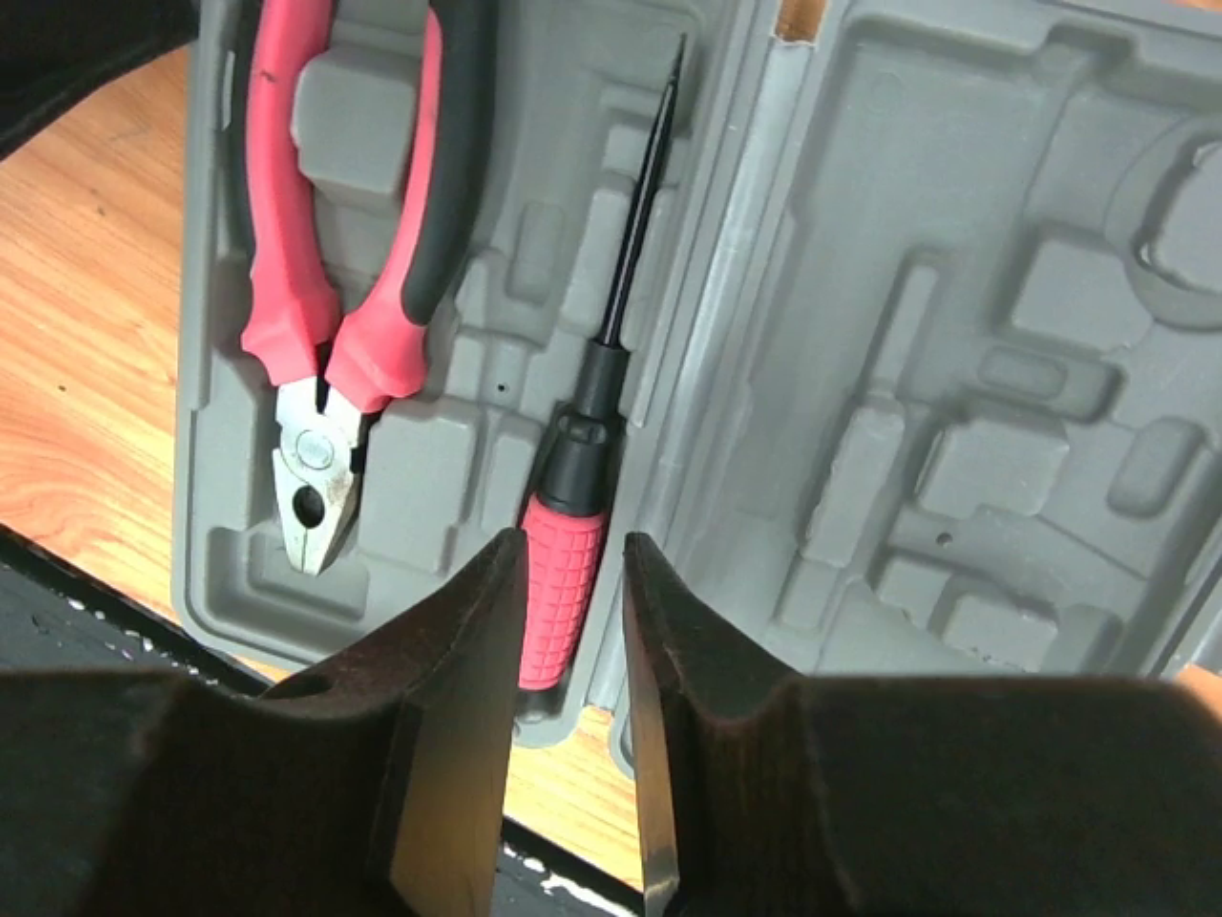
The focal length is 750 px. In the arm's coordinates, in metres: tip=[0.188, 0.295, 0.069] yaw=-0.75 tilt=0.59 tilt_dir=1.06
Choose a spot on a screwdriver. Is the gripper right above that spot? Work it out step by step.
Screwdriver: at (566, 511)
Spot straight below the gripper: (601, 493)
Error right in the picture: about -0.008 m
Error up in the picture: about -0.005 m
Picture right, in the arm's axes = (cos(yaw), sin(yaw)) = (cos(-0.75), sin(-0.75)) = (0.732, -0.682)
Picture up, in the arm's axes = (-sin(yaw), cos(yaw)) = (0.682, 0.732)
Move = error right * picture right + error up * picture up = -0.008 * (0.732, -0.682) + (-0.005) * (0.682, 0.732) = (-0.009, 0.002) m
New position = tip + move = (0.188, 0.295) + (-0.009, 0.002) = (0.179, 0.297) m
Distance to move = sqrt((-0.009)^2 + 0.002^2) = 0.009 m
Lined up (within 0.02 m)? 0.009 < 0.02, so yes
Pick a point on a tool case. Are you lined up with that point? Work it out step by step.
Tool case: at (923, 402)
Spot straight below the gripper: (601, 493)
Error right in the picture: about 0.074 m
Error up in the picture: about 0.023 m
Picture right, in the arm's axes = (cos(yaw), sin(yaw)) = (cos(-0.75), sin(-0.75)) = (0.732, -0.682)
Picture up, in the arm's axes = (-sin(yaw), cos(yaw)) = (0.682, 0.732)
Move = error right * picture right + error up * picture up = 0.074 * (0.732, -0.682) + 0.023 * (0.682, 0.732) = (0.070, -0.034) m
New position = tip + move = (0.188, 0.295) + (0.070, -0.034) = (0.258, 0.261) m
Distance to move = sqrt(0.070^2 + (-0.034)^2) = 0.078 m
Lined up (within 0.02 m)? 0.078 >= 0.02, so no
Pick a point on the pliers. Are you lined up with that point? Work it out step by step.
Pliers: at (379, 363)
Spot straight below the gripper: (601, 493)
Error right in the picture: about -0.053 m
Error up in the picture: about 0.031 m
Picture right, in the arm's axes = (cos(yaw), sin(yaw)) = (cos(-0.75), sin(-0.75)) = (0.732, -0.682)
Picture up, in the arm's axes = (-sin(yaw), cos(yaw)) = (0.682, 0.732)
Move = error right * picture right + error up * picture up = -0.053 * (0.732, -0.682) + 0.031 * (0.682, 0.732) = (-0.018, 0.059) m
New position = tip + move = (0.188, 0.295) + (-0.018, 0.059) = (0.170, 0.354) m
Distance to move = sqrt((-0.018)^2 + 0.059^2) = 0.062 m
Lined up (within 0.02 m)? 0.062 >= 0.02, so no
